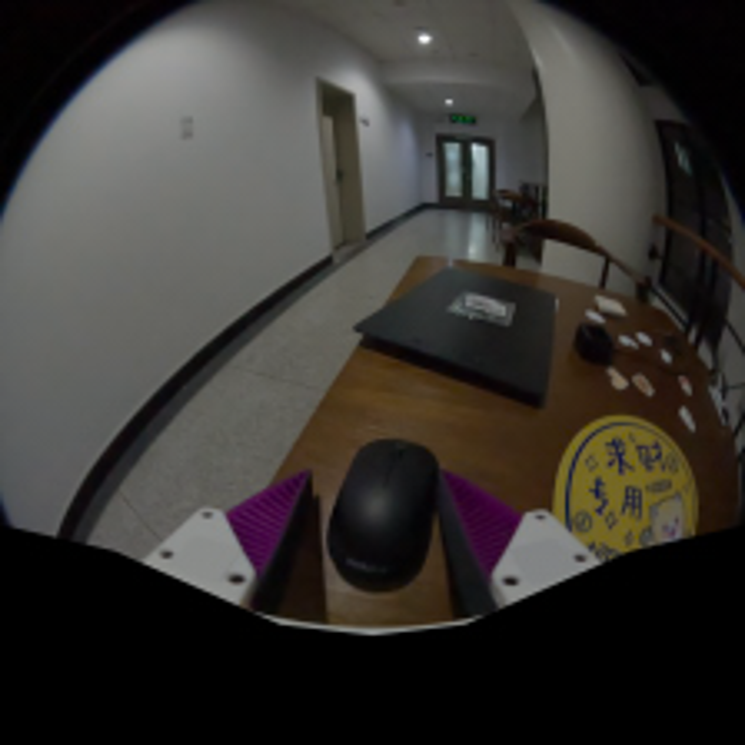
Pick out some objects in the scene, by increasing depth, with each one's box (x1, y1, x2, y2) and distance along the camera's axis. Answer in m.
- small black round object: [575, 323, 615, 366]; 0.285 m
- black laptop: [356, 266, 555, 406]; 0.327 m
- wooden chair: [506, 220, 649, 303]; 1.037 m
- glass double door: [439, 136, 496, 210]; 5.113 m

